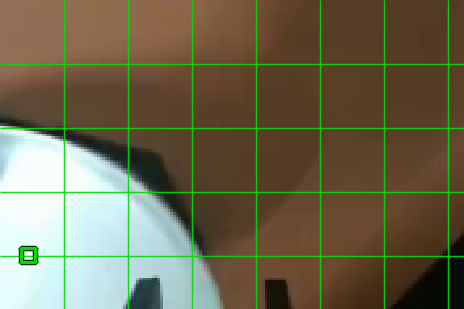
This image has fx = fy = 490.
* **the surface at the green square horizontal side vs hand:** left
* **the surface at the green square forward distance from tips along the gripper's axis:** 82 millimeters
